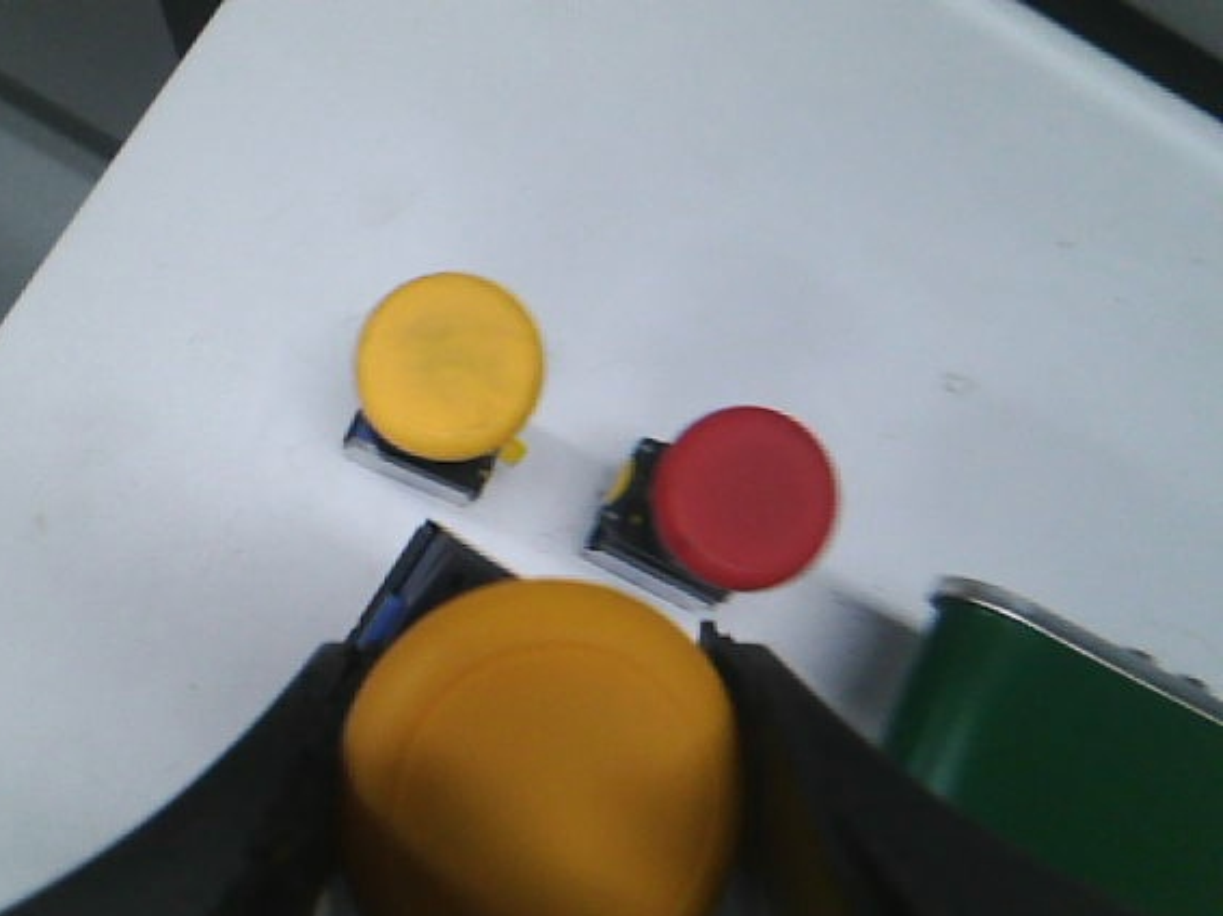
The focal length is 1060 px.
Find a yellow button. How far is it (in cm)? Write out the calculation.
Position in the image: (448, 357)
Opposite edges: (449, 273), (449, 459)
Span in the image = 459 - 273 = 186 px
Physical span ≈ 3.7 cm
Depth = focal length · physical span / span in the image = 1060 · 3.7 / 186 = 21.1 cm
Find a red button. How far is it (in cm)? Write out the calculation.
Position in the image: (744, 495)
Opposite edges: (681, 562), (810, 434)
Span in the image = √((810 - 681)² + (562 - 434)²) = 182 px
Physical span ≈ 3.8 cm
Depth = focal length · physical span / span in the image = 1060 · 3.8 / 182 = 22.1 cm
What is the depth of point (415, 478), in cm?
26.1
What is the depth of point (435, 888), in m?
0.10
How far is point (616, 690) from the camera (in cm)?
10.3
